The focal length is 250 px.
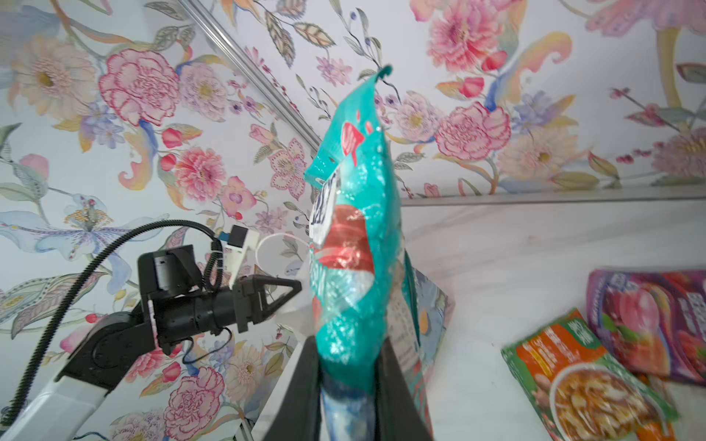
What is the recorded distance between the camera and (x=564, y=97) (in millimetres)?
395

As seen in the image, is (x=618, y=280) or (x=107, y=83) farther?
(x=107, y=83)

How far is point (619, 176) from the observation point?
433mm

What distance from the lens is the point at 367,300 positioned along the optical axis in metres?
0.069

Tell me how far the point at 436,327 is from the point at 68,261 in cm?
73.4

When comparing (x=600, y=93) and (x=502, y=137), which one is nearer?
(x=600, y=93)

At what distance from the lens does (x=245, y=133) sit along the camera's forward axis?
70.7cm

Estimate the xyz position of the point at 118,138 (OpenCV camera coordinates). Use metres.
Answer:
(-0.501, -0.145, 0.548)

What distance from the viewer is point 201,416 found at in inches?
25.12

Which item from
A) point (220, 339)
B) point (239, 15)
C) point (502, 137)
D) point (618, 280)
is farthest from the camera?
point (220, 339)

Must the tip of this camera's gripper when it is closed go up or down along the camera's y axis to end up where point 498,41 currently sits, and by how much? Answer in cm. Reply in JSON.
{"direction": "up", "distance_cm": 29.3}

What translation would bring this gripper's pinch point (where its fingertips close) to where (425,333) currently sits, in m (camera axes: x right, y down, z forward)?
(0.132, 0.138, 0.301)

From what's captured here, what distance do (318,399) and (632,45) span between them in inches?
20.24

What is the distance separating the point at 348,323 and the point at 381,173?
41 mm

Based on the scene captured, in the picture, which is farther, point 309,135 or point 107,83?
point 309,135

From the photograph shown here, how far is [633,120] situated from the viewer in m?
0.371

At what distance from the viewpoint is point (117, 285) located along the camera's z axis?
0.547m

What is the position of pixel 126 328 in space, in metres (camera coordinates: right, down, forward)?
(-0.268, 0.140, 0.305)

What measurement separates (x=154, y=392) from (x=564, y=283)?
34.42 inches

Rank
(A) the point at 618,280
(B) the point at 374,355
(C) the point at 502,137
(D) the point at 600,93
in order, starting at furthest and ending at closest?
(C) the point at 502,137 → (D) the point at 600,93 → (A) the point at 618,280 → (B) the point at 374,355

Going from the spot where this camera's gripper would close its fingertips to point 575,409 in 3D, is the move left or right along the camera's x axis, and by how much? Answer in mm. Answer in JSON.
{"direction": "right", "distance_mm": 285}

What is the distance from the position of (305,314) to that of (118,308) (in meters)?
0.453

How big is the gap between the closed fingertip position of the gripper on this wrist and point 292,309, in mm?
355

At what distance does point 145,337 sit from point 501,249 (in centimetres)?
60.2

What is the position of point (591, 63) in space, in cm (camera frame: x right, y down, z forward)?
(35.1, -19.2, 34.8)

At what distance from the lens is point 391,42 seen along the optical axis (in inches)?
18.35

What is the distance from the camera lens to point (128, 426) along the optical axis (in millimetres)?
555
